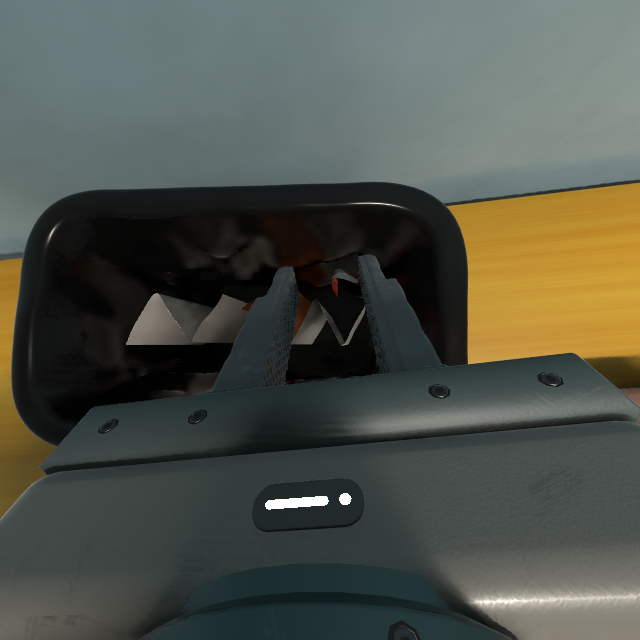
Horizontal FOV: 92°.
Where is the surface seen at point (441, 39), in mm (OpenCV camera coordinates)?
(73, -170, 186)

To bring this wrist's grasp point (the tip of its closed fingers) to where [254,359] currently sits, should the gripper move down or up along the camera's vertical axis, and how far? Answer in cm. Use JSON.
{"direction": "down", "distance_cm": 4.3}

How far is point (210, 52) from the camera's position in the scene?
183 mm

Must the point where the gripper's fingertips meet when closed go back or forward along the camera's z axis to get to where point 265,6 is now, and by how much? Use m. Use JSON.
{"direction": "back", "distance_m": 0.045}

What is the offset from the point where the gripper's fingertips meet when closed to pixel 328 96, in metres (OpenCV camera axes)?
(0.001, -0.133, 0.016)

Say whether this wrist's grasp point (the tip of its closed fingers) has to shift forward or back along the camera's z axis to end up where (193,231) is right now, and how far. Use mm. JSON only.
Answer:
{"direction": "forward", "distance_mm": 22}

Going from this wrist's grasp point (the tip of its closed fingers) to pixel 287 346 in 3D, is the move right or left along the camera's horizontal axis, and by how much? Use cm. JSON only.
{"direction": "left", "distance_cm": 2.1}

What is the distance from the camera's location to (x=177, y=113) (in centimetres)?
22.7

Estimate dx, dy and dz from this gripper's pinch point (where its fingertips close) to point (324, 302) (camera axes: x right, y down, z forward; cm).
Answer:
(0.0, 0.8, 15.0)

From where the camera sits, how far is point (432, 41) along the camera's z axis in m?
0.187

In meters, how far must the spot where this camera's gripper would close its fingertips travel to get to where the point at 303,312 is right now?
0.088

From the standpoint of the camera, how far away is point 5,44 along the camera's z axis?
169mm

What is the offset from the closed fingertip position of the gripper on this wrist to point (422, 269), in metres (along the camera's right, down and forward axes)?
(0.061, -0.004, -0.009)

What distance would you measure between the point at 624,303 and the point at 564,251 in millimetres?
80

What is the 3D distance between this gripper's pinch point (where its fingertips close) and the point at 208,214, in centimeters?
9.1

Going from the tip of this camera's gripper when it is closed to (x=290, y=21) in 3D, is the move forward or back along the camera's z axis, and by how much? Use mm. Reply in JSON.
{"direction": "back", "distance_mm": 37}

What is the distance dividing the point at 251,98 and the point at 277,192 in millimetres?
80

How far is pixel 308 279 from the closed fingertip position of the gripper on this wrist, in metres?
0.111

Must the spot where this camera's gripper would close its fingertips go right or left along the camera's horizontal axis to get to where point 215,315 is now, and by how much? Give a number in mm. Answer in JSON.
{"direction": "left", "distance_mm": 91}
